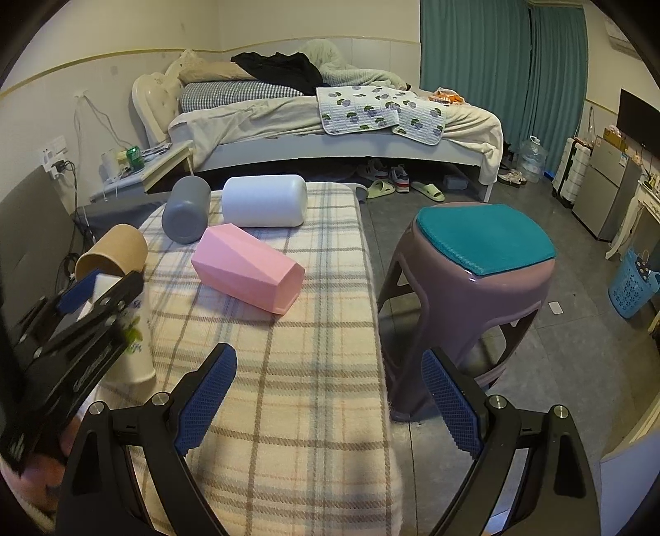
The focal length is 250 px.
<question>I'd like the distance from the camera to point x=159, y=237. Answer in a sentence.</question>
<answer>Relative to the camera, point x=159, y=237 sits at a depth of 34.4 centimeters.</answer>
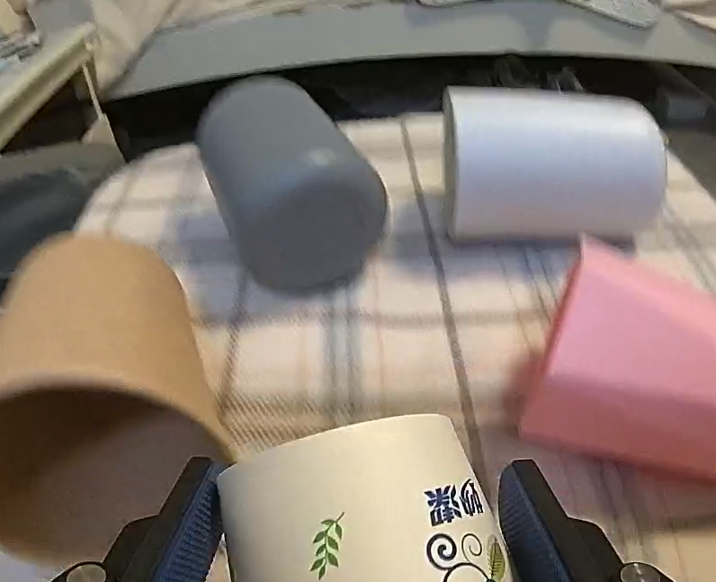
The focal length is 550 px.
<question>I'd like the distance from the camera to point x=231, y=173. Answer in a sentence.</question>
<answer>Relative to the camera, point x=231, y=173 sits at a depth of 23.4 centimeters.</answer>
